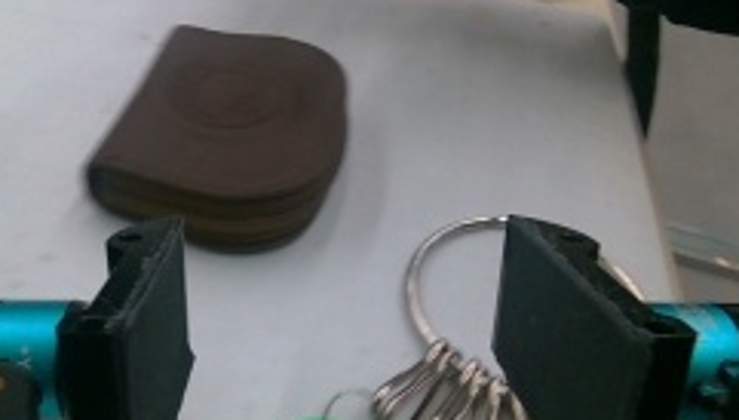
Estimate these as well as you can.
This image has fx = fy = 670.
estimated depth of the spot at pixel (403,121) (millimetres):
312
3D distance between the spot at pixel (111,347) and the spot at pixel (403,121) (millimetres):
251
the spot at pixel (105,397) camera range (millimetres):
73
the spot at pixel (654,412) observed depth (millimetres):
78
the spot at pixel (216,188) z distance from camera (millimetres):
219
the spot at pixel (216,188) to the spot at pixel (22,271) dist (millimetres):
73
